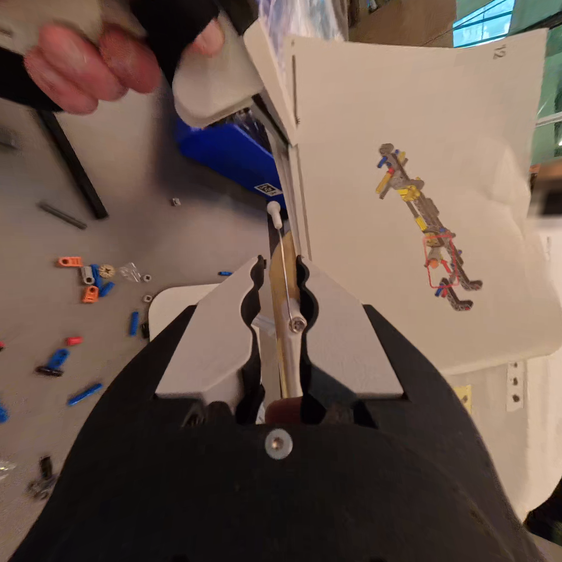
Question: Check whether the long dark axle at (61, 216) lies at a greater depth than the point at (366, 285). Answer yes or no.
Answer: yes

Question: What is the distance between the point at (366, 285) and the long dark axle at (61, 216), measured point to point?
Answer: 254mm

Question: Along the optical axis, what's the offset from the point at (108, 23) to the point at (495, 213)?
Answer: 62mm

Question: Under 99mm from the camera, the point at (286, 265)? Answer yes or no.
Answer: no

